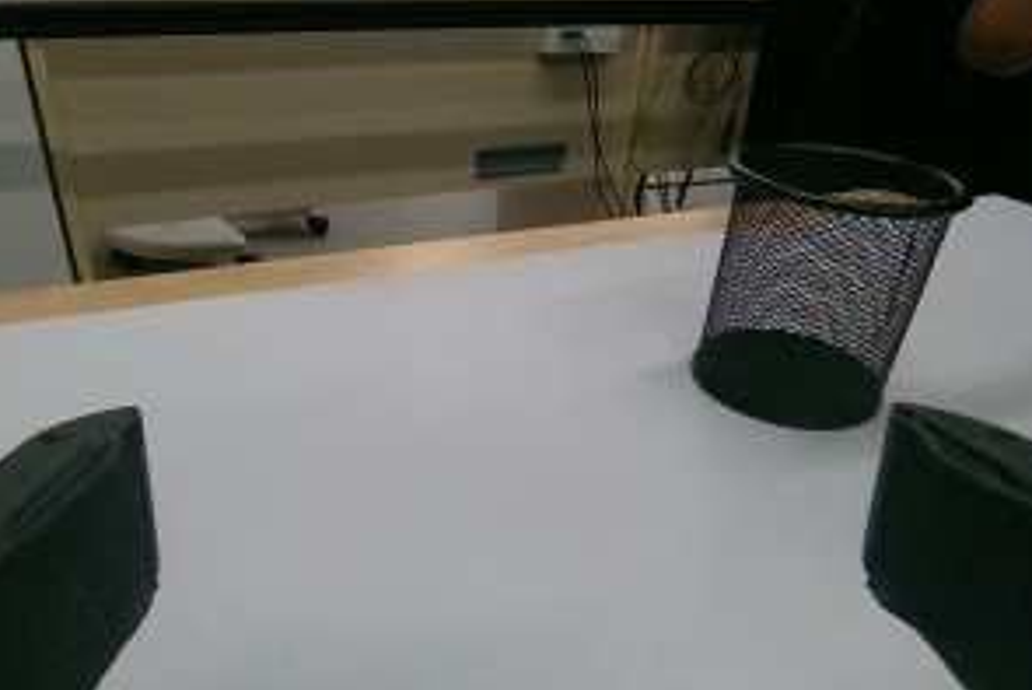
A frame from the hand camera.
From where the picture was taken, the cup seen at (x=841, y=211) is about 11 in away.
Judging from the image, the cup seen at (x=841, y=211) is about 5 in long.
